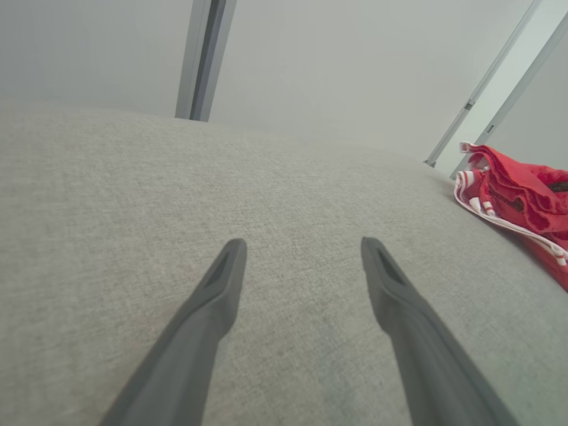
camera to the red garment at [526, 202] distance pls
~31.8 centimetres

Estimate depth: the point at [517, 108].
~92.1 centimetres

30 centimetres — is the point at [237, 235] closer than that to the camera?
yes

